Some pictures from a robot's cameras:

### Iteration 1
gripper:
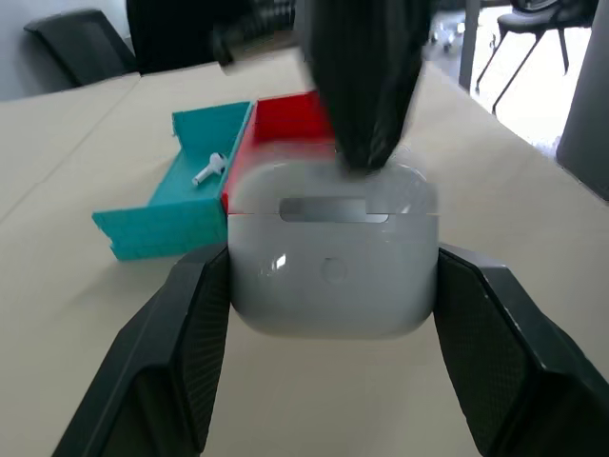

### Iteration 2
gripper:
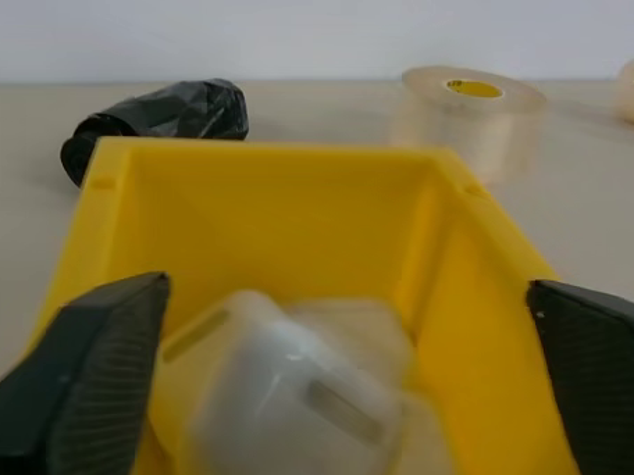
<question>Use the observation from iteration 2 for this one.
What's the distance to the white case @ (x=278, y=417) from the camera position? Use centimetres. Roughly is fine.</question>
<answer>13</answer>
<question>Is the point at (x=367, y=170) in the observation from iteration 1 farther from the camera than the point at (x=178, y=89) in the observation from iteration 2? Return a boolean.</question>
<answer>false</answer>
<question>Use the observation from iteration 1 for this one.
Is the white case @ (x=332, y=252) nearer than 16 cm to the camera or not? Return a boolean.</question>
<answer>true</answer>
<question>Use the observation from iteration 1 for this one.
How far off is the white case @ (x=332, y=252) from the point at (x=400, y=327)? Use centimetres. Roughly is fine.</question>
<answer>2</answer>
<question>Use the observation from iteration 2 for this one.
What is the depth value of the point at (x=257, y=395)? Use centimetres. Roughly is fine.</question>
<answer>13</answer>
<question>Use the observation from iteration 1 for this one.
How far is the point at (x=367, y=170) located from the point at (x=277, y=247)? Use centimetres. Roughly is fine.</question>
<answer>3</answer>
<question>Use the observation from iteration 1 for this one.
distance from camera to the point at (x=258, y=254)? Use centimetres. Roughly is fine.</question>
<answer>9</answer>
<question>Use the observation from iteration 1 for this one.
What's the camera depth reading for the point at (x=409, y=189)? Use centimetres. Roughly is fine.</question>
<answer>8</answer>
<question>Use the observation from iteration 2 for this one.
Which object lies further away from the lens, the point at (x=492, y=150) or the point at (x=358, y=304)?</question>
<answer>point at (x=492, y=150)</answer>
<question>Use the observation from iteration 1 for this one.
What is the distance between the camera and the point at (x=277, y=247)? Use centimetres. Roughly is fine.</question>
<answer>9</answer>
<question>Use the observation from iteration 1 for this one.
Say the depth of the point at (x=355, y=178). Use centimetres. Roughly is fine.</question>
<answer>8</answer>
